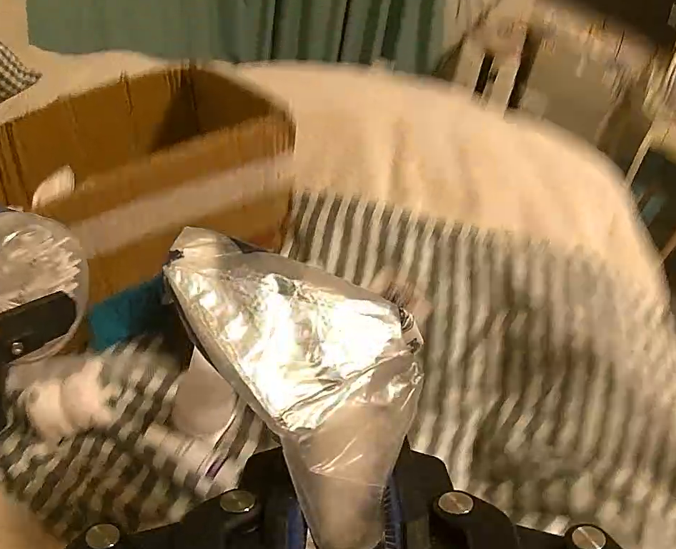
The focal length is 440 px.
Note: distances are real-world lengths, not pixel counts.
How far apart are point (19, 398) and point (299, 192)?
36.3cm

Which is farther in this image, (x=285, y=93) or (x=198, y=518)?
(x=285, y=93)

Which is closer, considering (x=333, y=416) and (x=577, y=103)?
(x=333, y=416)

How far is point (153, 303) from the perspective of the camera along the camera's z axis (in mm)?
348

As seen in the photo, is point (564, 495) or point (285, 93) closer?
point (564, 495)

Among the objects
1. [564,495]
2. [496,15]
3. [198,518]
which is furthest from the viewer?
[496,15]

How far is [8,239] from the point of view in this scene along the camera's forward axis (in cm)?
13.7

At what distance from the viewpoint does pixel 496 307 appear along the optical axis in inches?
14.89

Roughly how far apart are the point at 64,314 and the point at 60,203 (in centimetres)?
14.5

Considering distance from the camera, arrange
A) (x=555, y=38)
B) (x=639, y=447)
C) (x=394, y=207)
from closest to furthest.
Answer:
(x=639, y=447) < (x=394, y=207) < (x=555, y=38)

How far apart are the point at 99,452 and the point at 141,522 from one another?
0.226 ft

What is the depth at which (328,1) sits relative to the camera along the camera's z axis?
2.09 metres

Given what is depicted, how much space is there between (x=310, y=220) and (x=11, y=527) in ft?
1.30

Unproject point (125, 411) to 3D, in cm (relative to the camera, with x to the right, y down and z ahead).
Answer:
(-16.7, 10.4, 30.4)

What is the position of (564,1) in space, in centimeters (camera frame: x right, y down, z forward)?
(110.8, -138.2, 166.7)

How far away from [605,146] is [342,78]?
6.038 ft

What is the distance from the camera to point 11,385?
11.29 inches

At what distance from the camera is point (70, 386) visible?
263 mm

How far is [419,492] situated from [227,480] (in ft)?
0.73

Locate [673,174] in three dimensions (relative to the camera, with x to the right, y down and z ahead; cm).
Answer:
(164.6, -52.5, 167.4)

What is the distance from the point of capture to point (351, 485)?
3.61 inches

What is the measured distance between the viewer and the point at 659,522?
7.98 inches

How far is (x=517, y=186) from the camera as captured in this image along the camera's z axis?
56.2 centimetres
